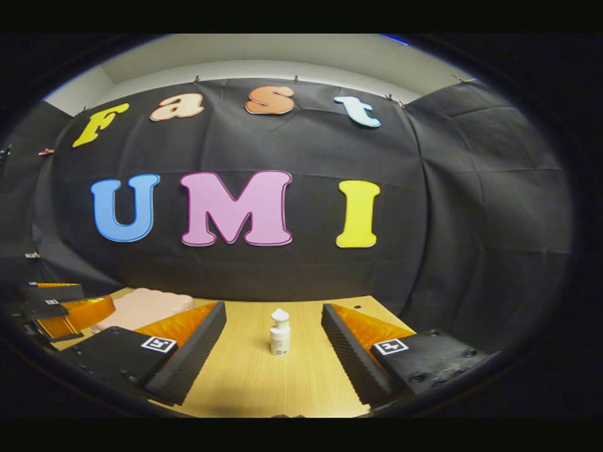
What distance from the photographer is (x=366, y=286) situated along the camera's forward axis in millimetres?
716

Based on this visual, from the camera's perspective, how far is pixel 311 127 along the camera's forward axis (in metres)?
0.575

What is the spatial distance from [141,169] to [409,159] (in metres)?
1.067

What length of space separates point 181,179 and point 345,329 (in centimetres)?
63.0

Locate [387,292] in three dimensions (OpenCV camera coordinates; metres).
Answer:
(0.409, 0.326, 0.747)

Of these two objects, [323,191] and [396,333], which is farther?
[323,191]

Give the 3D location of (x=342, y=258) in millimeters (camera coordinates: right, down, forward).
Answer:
(150, 128, 665)

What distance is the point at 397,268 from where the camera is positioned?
73.0cm

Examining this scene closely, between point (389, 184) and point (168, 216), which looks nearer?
point (168, 216)

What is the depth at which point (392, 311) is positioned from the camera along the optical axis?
2.568 ft

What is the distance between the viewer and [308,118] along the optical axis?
568mm

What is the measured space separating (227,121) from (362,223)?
617 millimetres

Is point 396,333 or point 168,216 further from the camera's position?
point 168,216

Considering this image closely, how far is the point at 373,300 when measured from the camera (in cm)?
69.3

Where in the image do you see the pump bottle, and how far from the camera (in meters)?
(279, 331), 0.330 meters

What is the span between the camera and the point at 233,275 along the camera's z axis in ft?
1.974

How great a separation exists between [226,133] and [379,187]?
0.573 meters

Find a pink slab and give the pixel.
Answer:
(142, 307)

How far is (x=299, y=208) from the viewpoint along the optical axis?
60.1 cm
